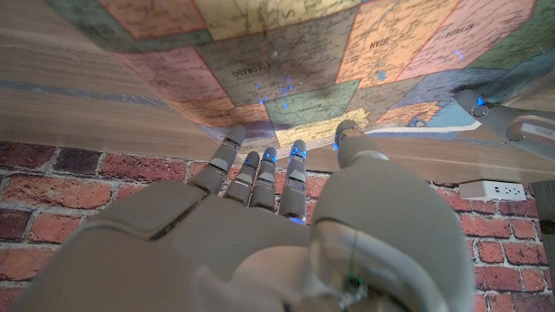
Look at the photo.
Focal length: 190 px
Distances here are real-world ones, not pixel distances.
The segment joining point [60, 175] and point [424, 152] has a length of 76.8 cm.
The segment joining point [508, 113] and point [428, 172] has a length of 38.9 cm.
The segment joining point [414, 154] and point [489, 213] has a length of 54.8 cm.
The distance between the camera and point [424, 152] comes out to 36.7 cm.
